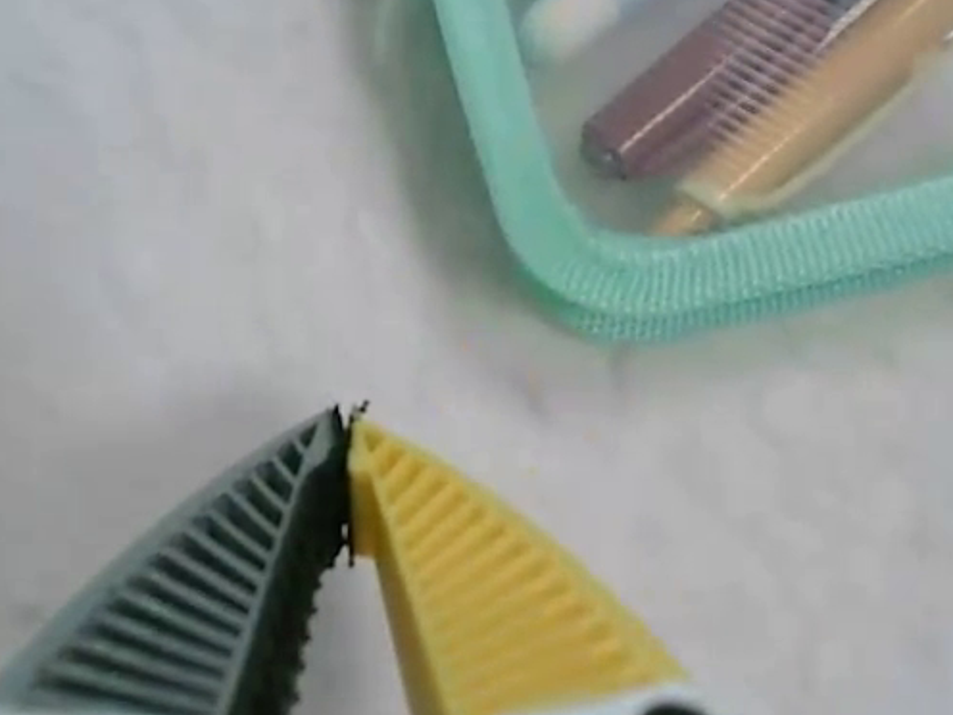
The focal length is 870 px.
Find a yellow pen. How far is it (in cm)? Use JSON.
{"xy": [775, 145], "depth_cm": 13.8}
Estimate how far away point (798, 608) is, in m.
0.136
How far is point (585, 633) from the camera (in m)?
0.089
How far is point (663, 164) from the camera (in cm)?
14.0
